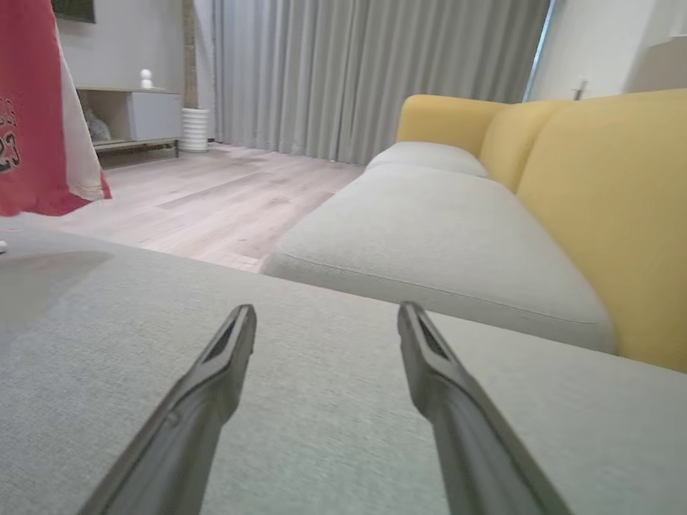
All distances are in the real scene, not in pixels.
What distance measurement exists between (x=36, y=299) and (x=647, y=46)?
6.391 ft

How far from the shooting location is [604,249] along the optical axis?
0.67 meters

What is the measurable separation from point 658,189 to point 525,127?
108.2 centimetres

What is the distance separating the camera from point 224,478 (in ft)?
0.55

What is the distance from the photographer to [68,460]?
165 millimetres

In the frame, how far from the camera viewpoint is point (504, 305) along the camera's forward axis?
1.707 feet

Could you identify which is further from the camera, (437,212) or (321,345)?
(437,212)

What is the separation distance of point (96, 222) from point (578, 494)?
69.00 inches

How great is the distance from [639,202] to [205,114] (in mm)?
3244

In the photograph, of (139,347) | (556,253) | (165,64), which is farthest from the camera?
(165,64)

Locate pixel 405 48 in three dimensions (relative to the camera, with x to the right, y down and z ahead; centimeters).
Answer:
(53.7, -183.2, 325.2)

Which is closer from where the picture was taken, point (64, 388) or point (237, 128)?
point (64, 388)

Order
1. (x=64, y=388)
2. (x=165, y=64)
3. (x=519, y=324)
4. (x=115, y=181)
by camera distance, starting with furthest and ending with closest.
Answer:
(x=165, y=64)
(x=115, y=181)
(x=519, y=324)
(x=64, y=388)

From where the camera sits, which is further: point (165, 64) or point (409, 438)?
point (165, 64)

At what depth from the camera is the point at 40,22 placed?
1.023 feet

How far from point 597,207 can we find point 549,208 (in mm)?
279

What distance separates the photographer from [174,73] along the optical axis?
3.14 m

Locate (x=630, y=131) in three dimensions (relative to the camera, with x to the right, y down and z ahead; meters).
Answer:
(0.560, -0.245, 0.723)

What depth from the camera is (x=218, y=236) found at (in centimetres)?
148.7

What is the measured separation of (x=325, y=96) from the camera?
351.9 cm

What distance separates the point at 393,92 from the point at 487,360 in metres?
3.49

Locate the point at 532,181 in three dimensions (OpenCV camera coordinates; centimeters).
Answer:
(65.1, -26.2, 127.6)

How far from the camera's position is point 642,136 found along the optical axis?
670 millimetres
